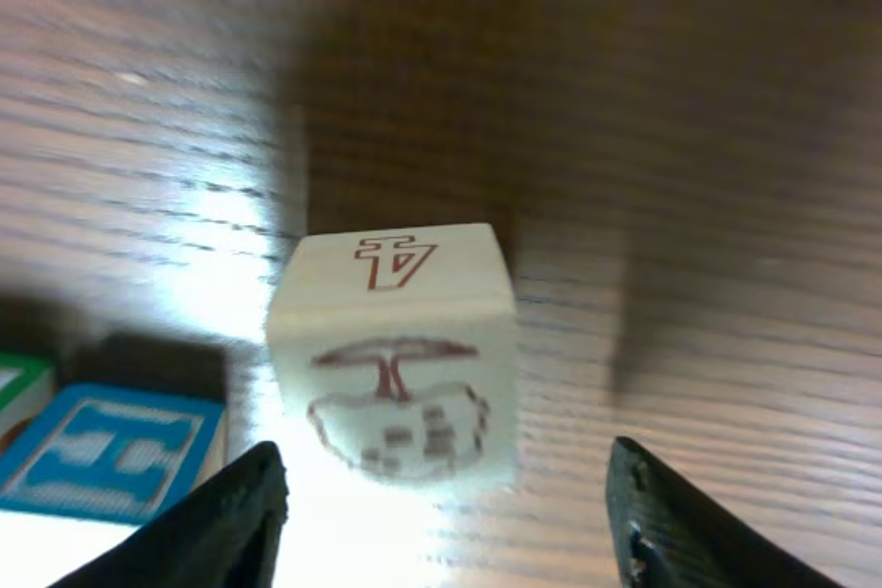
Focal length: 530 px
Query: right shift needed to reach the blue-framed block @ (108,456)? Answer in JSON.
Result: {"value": false}
